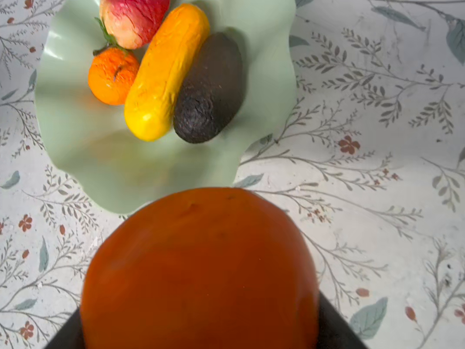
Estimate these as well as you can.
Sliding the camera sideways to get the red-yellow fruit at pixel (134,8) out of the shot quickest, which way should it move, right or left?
right

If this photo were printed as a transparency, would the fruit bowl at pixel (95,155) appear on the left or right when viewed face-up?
left

